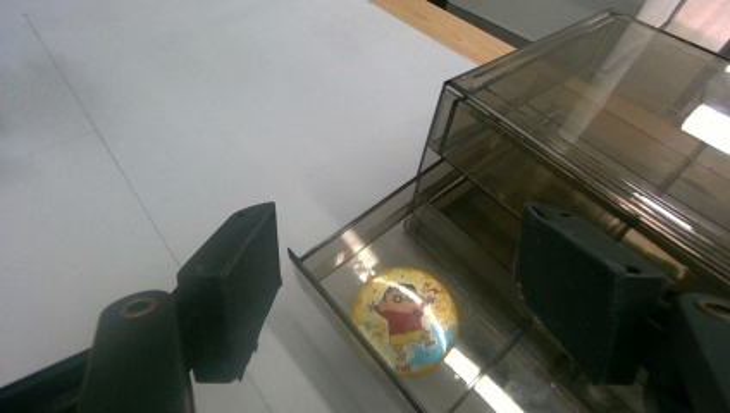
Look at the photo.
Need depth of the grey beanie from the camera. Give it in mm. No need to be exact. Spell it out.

no grey beanie in view

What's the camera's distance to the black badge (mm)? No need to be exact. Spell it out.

not in this picture

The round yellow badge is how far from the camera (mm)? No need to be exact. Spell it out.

one hundred forty-nine millimetres

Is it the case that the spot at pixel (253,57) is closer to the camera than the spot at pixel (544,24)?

yes

